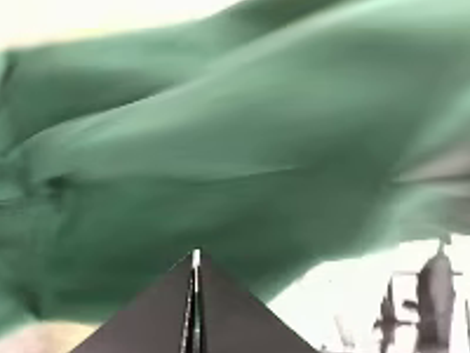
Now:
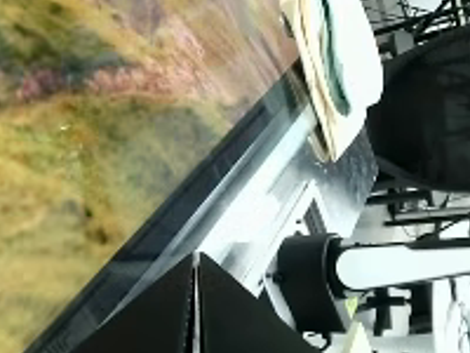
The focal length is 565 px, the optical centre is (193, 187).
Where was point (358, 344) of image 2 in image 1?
out of view
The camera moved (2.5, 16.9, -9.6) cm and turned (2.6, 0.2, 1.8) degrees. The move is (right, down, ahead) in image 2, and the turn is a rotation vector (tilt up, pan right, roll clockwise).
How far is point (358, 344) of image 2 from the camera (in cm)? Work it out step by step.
Match in image 1: out of view, so can't triangulate
Estimated depth ≈ 92.4 cm
